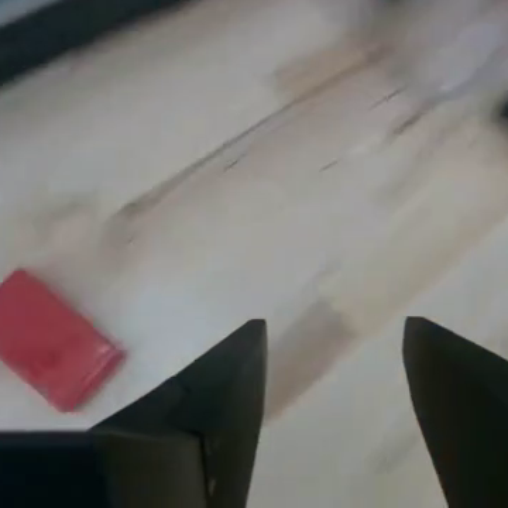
**Along the approach direction, how far must the gripper still advance to reach the red block? A rough figure will do. Tell me briefly.**
87 mm in the pointing direction.

**With respect to the gripper, is the red block located on the left or on the right? Answer in a sentence.**
It's left for the red block.

